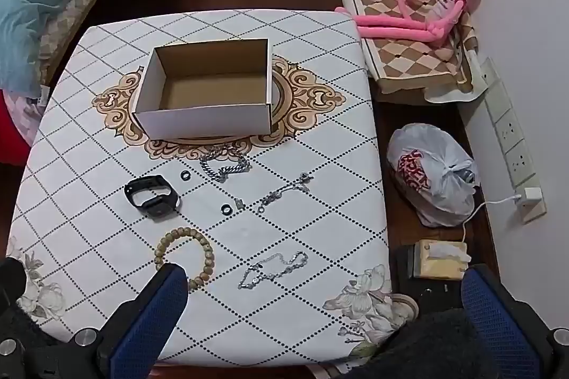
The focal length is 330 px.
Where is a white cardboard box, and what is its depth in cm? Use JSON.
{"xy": [198, 88], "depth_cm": 46.2}
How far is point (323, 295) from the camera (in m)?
0.36
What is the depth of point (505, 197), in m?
0.74
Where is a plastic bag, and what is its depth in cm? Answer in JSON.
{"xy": [434, 172], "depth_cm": 74.5}
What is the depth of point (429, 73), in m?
0.82
